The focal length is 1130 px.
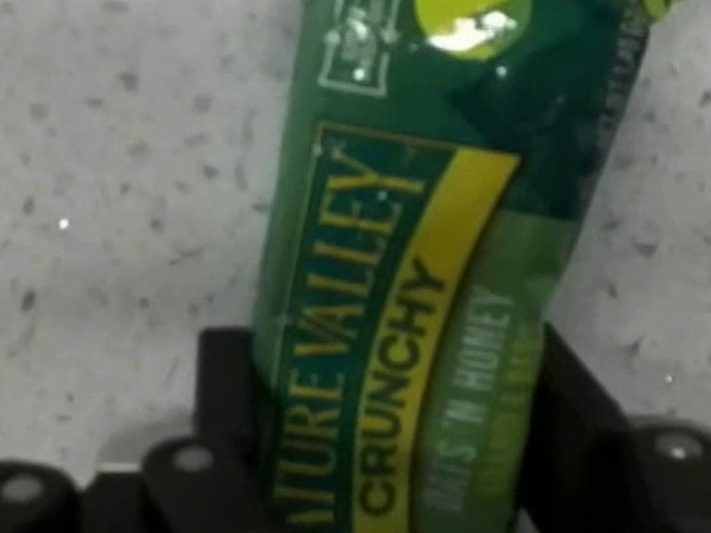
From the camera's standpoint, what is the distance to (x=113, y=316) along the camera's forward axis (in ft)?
0.54

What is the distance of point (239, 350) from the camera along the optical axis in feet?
0.51

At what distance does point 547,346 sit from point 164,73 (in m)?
0.07

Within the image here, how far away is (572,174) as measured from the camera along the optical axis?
0.14 metres

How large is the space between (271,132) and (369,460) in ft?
0.16

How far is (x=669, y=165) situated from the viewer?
0.589ft

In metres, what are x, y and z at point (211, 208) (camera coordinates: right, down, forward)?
(-0.021, -0.008, 0.164)

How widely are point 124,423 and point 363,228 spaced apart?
52 millimetres

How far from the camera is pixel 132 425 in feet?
0.55

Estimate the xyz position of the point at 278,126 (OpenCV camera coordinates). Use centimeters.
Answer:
(-1.1, -2.0, 16.3)

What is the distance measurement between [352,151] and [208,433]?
1.52 inches

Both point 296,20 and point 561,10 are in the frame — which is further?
point 296,20

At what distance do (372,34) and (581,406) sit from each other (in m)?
0.05

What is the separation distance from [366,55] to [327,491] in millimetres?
56

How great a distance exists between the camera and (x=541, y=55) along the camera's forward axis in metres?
0.14

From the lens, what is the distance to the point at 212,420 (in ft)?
0.44

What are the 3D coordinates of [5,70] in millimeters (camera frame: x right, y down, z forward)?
(-49, -27, 152)

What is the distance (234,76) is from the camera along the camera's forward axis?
16.0 centimetres

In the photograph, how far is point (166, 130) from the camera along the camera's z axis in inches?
6.27
